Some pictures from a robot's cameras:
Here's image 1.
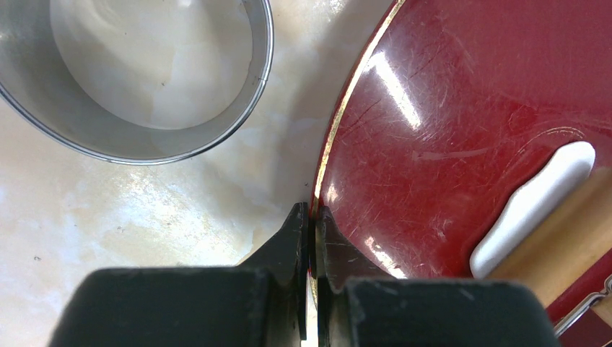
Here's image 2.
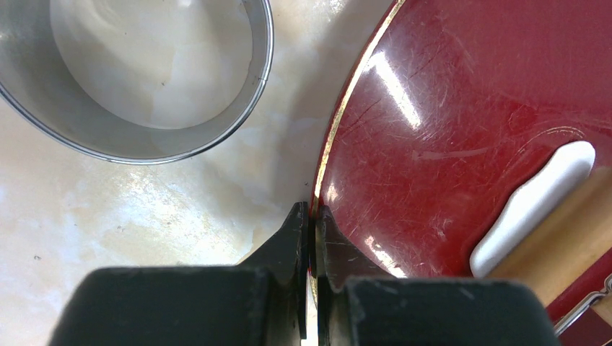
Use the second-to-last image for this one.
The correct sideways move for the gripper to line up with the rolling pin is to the right.
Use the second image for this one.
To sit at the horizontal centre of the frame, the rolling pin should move left.
